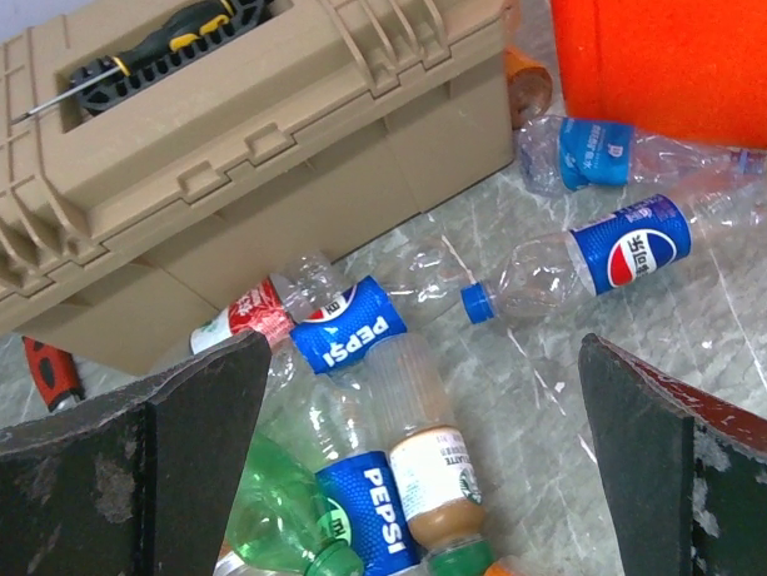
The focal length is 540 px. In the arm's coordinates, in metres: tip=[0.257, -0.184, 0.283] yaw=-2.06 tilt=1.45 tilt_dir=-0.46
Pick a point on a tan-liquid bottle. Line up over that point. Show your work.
Tan-liquid bottle: pixel (434, 440)
Where the gripper would land: (516, 506)
Gap right in the picture ≈ -0.048 m
Gap up in the picture ≈ 0.035 m
Picture right, in the arm's axes = (cos(yaw), sin(yaw)) = (cos(-2.06), sin(-2.06)) = (-0.470, -0.883)
Picture up, in the arm's axes = (-sin(yaw), cos(yaw)) = (0.883, -0.470)
Move = gap right × picture right + gap up × picture up = -0.048 × (-0.470, -0.883) + 0.035 × (0.883, -0.470) = (0.053, 0.026) m
New position = tip + move = (0.257, -0.184) + (0.053, 0.026) = (0.310, -0.158) m
Length of the move = √(0.053² + 0.026²) = 0.059 m
Already lined up (within 0.02 m)? 0.059 ≥ 0.02, so no
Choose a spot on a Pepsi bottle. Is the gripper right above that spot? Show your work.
Pepsi bottle: pixel (597, 257)
Where the gripper would land: (516, 506)
Gap right in the picture ≈ 0.073 m
Gap up in the picture ≈ 0.156 m
Picture right, in the arm's axes = (cos(yaw), sin(yaw)) = (cos(-2.06), sin(-2.06)) = (-0.470, -0.883)
Picture up, in the arm's axes = (-sin(yaw), cos(yaw)) = (0.883, -0.470)
Move = gap right × picture right + gap up × picture up = 0.073 × (-0.470, -0.883) + 0.156 × (0.883, -0.470) = (0.103, -0.138) m
New position = tip + move = (0.257, -0.184) + (0.103, -0.138) = (0.360, -0.322) m
Length of the move = √(0.103² + (-0.138)²) = 0.172 m
Lined up (within 0.02 m)? 0.172 ≥ 0.02, so no
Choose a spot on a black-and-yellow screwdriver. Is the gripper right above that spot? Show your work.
Black-and-yellow screwdriver: pixel (165, 39)
Where the gripper would land: (516, 506)
Gap right in the picture ≈ -0.198 m
Gap up in the picture ≈ 0.261 m
Picture right, in the arm's axes = (cos(yaw), sin(yaw)) = (cos(-2.06), sin(-2.06)) = (-0.470, -0.883)
Picture up, in the arm's axes = (-sin(yaw), cos(yaw)) = (0.883, -0.470)
Move = gap right × picture right + gap up × picture up = -0.198 × (-0.470, -0.883) + 0.261 × (0.883, -0.470) = (0.324, 0.052) m
New position = tip + move = (0.257, -0.184) + (0.324, 0.052) = (0.581, -0.132) m
Length of the move = √(0.324² + 0.052²) = 0.328 m
Lined up (within 0.02 m)? 0.328 ≥ 0.02, so no
